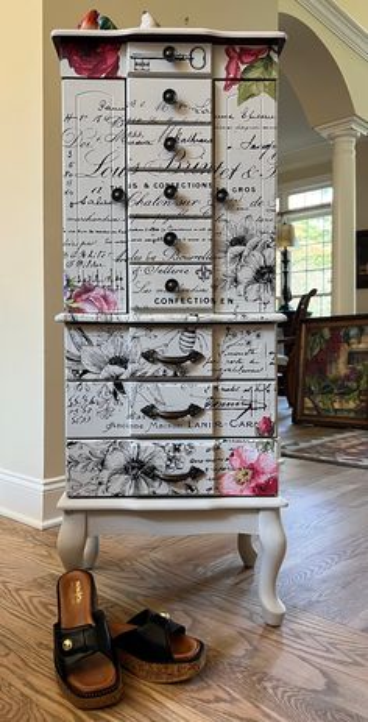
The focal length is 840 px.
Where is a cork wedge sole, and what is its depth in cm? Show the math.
Pixel: (84, 646)
Opposite edges: (70, 571), (95, 708)
Size in pixels = sqrt((95 - 70)^2 + (708 - 571)^2) = 139 px
True size ≈ 21.8 cm
Depth = focal length * true size / size in pixels = 840 * 21.8 / 139 = 131.7 cm
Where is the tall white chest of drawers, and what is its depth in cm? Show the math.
Pixel: (170, 262)
Opposite edges: (161, 28), (170, 496)
Size in pixels = sqrt((170 - 161)^2 + (496 - 28)^2) = 468 px
True size ≈ 82.2 cm
Depth = focal length * true size / size in pixels = 840 * 82.2 / 468 = 147.5 cm
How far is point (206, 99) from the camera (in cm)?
146.5
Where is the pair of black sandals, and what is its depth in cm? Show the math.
Pixel: (114, 646)
Opposite edges: (53, 630), (200, 669)
Size in pixels = sqrt((200 - 53)^2 + (669 - 630)^2) = 152 px
True size ≈ 24.0 cm
Depth = focal length * true size / size in pixels = 840 * 24.0 / 152 = 132.6 cm
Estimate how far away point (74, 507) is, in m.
1.489
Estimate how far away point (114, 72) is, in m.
1.458
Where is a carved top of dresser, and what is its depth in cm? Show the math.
Pixel: (176, 35)
Opposite edges: (52, 31), (286, 38)
Size in pixels = sqrt((286 - 52)^2 + (38 - 31)^2) = 234 px
True size ≈ 40.0 cm
Depth = focal length * true size / size in pixels = 840 * 40.0 / 234 = 143.6 cm
